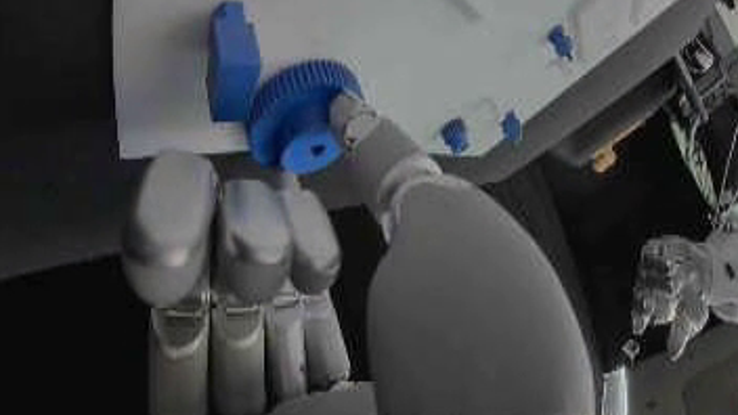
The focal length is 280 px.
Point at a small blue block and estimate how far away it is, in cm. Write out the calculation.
Pixel: (231, 55)
Edges: (232, 122), (236, 2)
Apparent size = √((236 - 232)² + (122 - 2)²) = 120 px
Real size ≈ 3.1 cm
Depth = focal length × real size / apparent size = 280 × 3.1 / 120 = 7.2 cm
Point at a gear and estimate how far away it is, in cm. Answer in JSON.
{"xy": [300, 114], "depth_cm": 12.2}
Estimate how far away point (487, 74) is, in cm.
17.3
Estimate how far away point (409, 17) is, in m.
0.109
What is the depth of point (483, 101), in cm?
20.7
